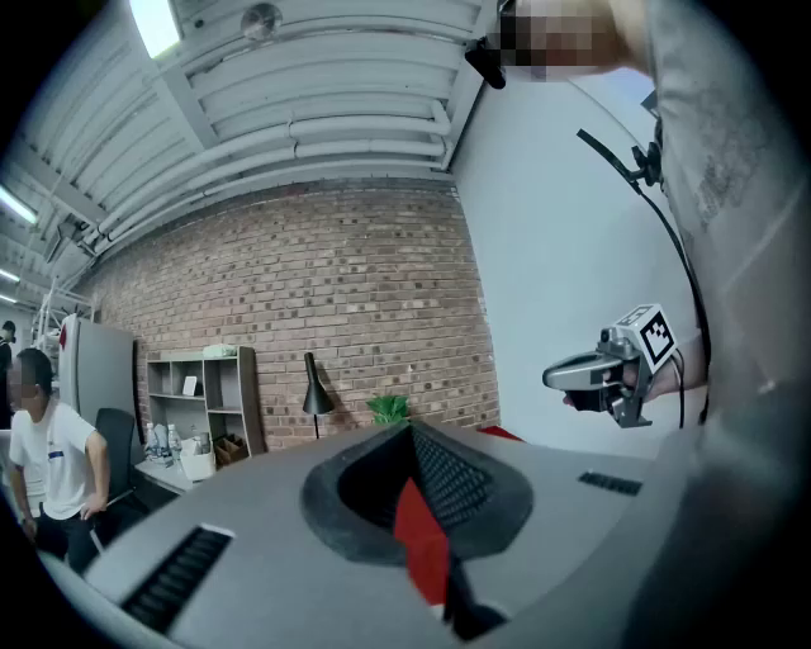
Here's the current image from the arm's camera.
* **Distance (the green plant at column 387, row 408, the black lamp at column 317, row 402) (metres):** 0.319
